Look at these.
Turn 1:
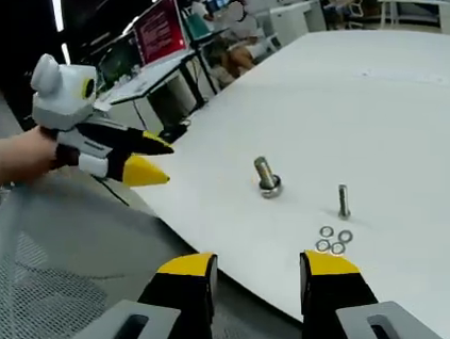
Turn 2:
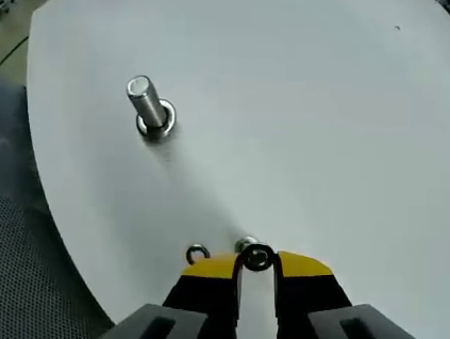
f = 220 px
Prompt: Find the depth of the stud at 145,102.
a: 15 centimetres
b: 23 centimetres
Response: a

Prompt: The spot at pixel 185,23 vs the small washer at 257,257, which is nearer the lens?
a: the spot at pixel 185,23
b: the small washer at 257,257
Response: b

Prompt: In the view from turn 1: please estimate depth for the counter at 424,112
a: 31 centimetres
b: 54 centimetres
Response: a

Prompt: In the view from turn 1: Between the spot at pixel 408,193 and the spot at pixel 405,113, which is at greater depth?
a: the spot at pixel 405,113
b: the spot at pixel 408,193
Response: a

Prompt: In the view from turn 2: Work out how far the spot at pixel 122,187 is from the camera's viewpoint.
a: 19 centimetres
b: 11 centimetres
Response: a

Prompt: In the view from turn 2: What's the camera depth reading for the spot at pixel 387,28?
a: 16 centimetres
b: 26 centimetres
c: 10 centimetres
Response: b

